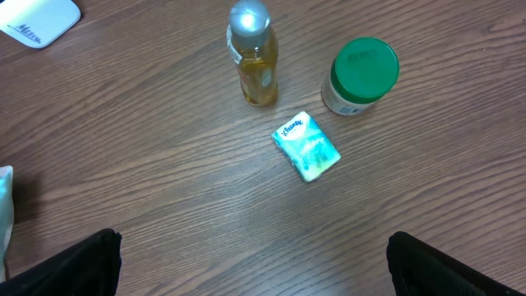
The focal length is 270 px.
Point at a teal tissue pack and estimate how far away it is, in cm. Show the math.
Position in the image: (302, 141)
Opposite edges: (287, 122), (324, 170)
Size in the image = √((324 − 287)² + (170 − 122)²) = 61 px
True size ≈ 7.2 cm
Depth = focal length × true size / size in the image = 270 × 7.2 / 61 = 31.9 cm
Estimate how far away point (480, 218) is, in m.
0.327
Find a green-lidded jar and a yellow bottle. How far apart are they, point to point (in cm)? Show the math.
Green-lidded jar: at (360, 80), depth ≈ 26.9 cm
Yellow bottle: at (251, 35), depth ≈ 20.3 cm
Difference in the image plane ≈ 11.0 cm
Depth difference = 26.9 − 20.3 = 6.6 cm
Total distance = √(difference in the image plane² + depth difference²) = √(11.0² + 6.6²) = 12.8 cm
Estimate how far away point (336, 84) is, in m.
0.281
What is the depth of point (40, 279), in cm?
6.2
